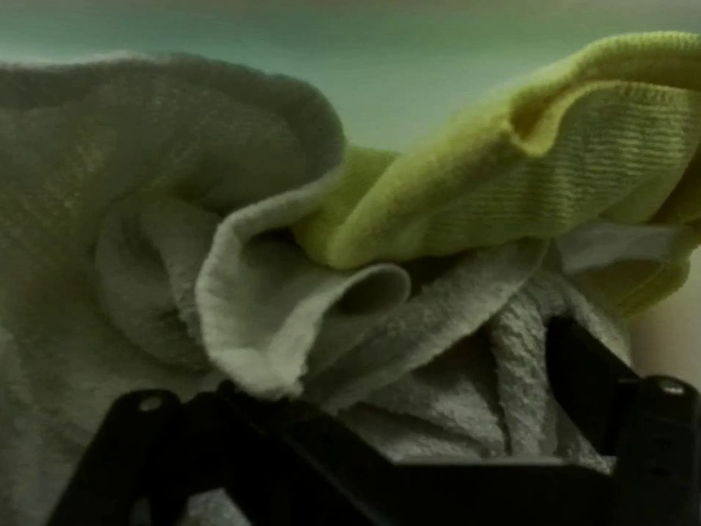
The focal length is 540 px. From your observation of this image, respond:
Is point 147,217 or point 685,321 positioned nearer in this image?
point 147,217

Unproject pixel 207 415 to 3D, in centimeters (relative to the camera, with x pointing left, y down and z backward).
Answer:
(3.1, 3.3, -11.3)

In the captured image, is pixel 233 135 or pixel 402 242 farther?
pixel 233 135

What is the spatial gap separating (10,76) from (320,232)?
3.13 inches

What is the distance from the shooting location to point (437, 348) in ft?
0.44

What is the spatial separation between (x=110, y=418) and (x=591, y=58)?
4.57 inches

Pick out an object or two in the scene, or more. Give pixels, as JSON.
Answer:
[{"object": "yellow cloth", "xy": [470, 197]}]

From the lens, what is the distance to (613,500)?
0.08 meters

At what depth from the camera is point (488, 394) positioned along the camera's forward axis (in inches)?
5.77

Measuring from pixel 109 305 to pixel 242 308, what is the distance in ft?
0.15

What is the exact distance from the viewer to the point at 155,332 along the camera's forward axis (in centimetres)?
14.5

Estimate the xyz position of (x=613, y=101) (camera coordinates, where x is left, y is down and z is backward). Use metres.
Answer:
(-0.056, -0.034, -0.118)

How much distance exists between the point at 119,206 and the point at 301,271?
0.196 feet

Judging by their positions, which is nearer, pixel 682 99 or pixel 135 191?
pixel 682 99

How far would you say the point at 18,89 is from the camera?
0.12 metres

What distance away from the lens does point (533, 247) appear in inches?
5.66

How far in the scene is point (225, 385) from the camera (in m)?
0.12

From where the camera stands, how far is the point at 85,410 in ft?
0.47
